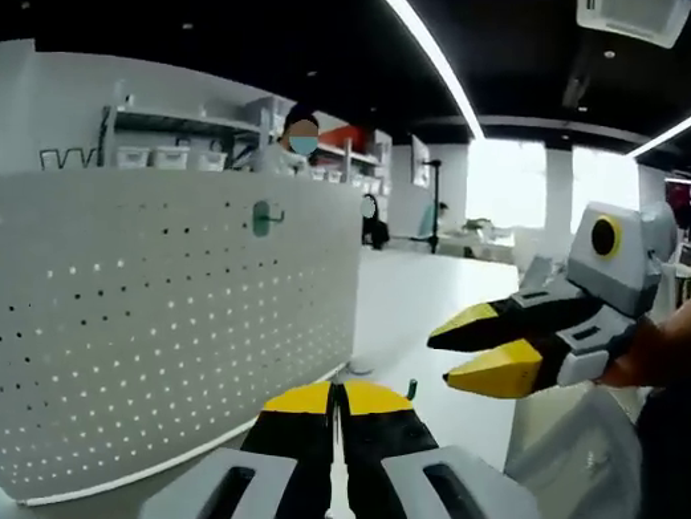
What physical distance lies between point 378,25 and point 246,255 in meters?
2.871

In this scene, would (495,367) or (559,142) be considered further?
(559,142)

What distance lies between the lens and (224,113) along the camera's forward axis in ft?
8.733

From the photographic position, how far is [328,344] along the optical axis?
515 millimetres

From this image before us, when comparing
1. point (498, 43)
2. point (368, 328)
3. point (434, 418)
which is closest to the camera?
point (434, 418)

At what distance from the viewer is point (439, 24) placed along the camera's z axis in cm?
199.7

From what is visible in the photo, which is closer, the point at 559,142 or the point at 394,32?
the point at 394,32

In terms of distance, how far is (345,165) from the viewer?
137.64 inches

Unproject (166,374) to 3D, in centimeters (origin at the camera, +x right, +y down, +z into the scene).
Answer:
(-20.1, 13.4, 25.4)

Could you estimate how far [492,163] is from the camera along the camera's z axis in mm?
4764

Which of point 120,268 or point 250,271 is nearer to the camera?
point 120,268

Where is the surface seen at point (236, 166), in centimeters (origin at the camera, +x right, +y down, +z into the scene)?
(-122.7, -104.9, 290.6)

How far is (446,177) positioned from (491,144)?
3.966 feet

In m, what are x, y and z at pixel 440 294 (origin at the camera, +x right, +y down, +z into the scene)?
(0.392, 0.143, 1.109)

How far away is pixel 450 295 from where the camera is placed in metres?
1.101

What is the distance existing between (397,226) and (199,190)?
5268 mm

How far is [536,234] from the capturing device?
447.5 centimetres

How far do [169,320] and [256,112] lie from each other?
123.01 inches

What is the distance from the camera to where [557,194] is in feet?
13.811

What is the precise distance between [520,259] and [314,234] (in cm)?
541.2

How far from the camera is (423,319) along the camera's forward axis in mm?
850

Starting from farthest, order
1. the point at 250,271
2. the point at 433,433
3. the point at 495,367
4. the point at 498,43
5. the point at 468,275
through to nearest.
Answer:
the point at 498,43 > the point at 468,275 > the point at 433,433 > the point at 250,271 > the point at 495,367

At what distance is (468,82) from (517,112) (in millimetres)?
1221
